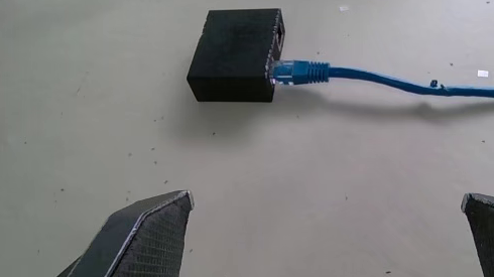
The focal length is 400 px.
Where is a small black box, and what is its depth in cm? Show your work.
Pixel: (240, 40)
Opposite edges: (194, 55), (279, 55)
Apparent size = 279 - 194 = 85 px
Physical size ≈ 4.8 cm
Distance from the camera = focal length · physical size / apparent size = 400 · 4.8 / 85 = 22.6 cm
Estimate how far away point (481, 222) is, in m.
0.093
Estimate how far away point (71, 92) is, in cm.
24.7
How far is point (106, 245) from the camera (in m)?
0.068
